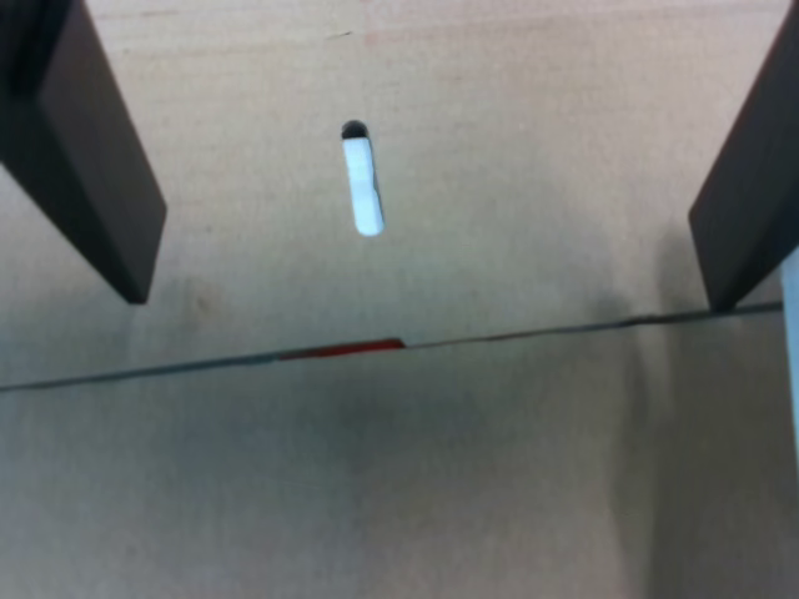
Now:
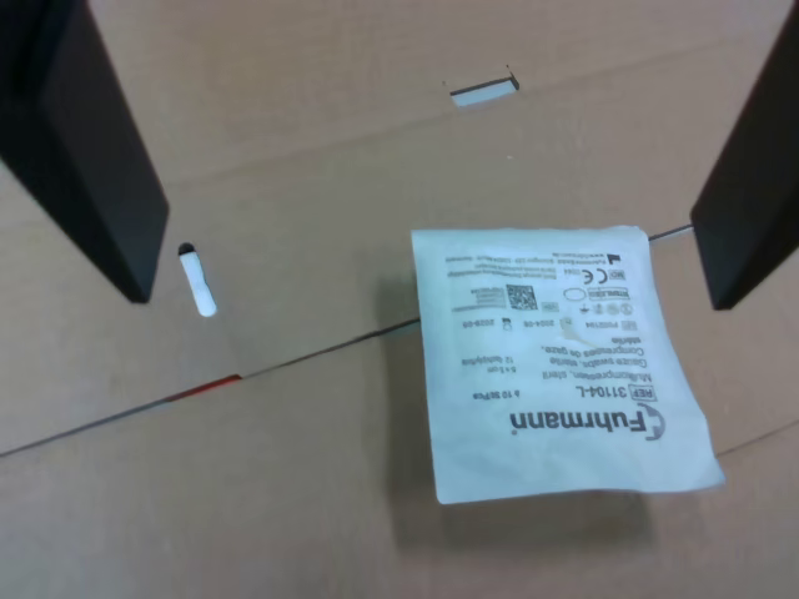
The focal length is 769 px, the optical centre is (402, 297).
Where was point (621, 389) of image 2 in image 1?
out of view
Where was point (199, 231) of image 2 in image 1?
[380, 107]
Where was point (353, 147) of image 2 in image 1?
[642, 27]
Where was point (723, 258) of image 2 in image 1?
on the gripper
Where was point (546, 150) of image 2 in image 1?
out of view
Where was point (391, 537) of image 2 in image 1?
out of view
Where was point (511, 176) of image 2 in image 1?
out of view
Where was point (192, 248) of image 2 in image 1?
[364, 132]
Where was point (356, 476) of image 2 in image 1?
[590, 573]
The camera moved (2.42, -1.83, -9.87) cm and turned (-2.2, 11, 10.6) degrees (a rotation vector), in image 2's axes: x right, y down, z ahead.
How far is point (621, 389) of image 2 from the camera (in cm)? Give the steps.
In image 1: out of view, so can't triangulate
Depth by eye ≈ 20.5 cm
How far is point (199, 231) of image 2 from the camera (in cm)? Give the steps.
In image 1: (380, 107)
Lens distortion: small
Without the rotation = (380, 107) rotated by (2.2, -11, -10.6) degrees = (190, 91)
Disparity in y = 91 - 231 = -140 px
Pixels from centre = 91 - 297 = -206 px
Depth = (focal length × move down - pixels from centre × move ahead) / disparity = (769 × (-1.83) - (-206) × (-9.87)) / (-140) = (-1407.27 - 2033.22) / (-140) = -3440.49 / (-140) = 24.6 cm
